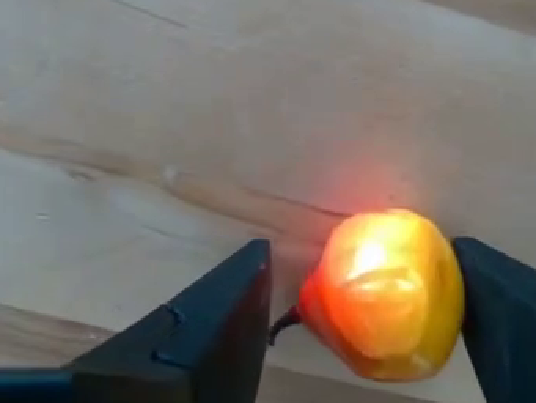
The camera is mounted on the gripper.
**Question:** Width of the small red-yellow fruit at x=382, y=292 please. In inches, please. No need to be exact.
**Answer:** ~1 inch

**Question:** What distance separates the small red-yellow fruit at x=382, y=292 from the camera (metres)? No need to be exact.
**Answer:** ~0.08 metres

